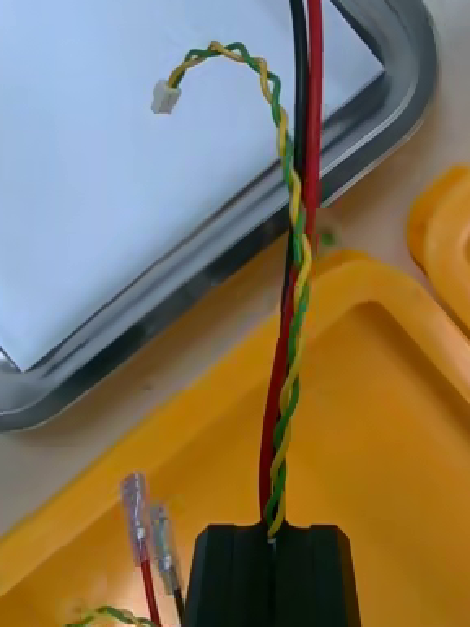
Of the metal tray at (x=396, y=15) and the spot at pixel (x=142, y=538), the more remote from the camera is the spot at pixel (x=142, y=538).
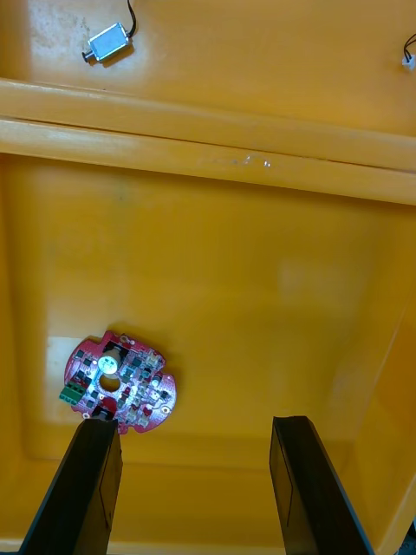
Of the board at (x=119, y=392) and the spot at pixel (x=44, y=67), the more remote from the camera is the board at (x=119, y=392).
